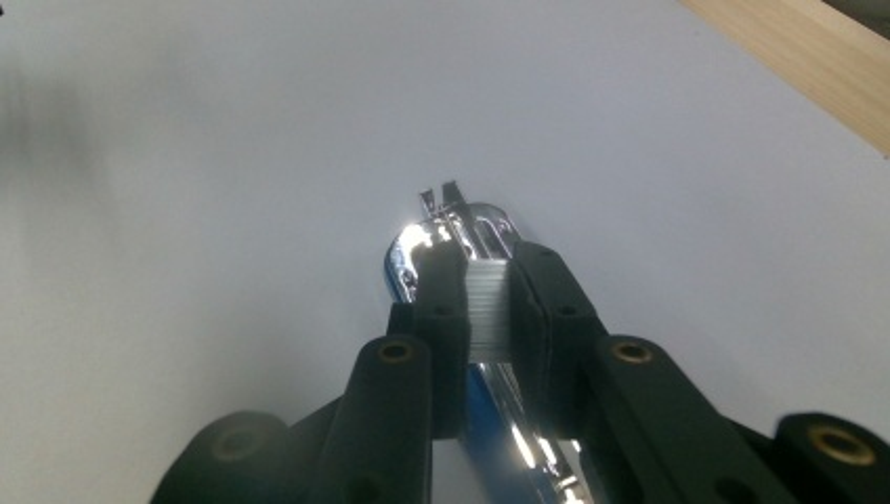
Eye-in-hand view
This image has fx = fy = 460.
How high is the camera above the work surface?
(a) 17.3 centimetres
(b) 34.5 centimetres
(a)
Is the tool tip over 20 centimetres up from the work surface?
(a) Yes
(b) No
(b)
